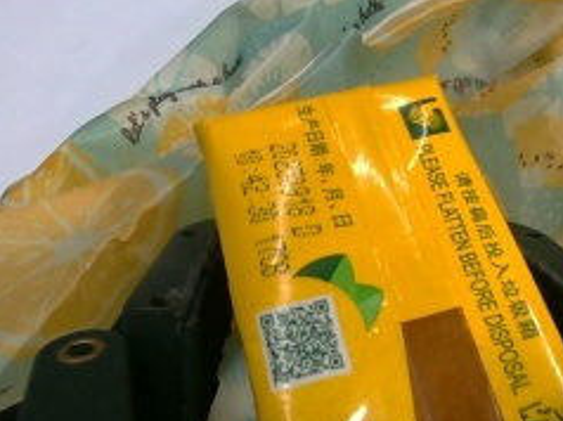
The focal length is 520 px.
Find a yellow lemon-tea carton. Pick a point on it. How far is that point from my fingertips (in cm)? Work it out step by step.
Where the fingertips would meet: at (353, 259), depth ≈ 11.4 cm
Yellow lemon-tea carton: at (426, 410), depth ≈ 5.1 cm
Ahead = object depth - fingertip depth = 5.1 - 11.4 = -6.3 cm
Right of the fingertips ≈ 0.2 cm
Down from the fingertips ≈ 1.1 cm
Distance = √(ahead² + right² + down²) = √((-6.3)² + 0.2² + 1.1²) = 6.4 cm
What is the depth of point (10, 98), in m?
0.215
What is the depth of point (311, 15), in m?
0.150
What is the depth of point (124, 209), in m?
0.120
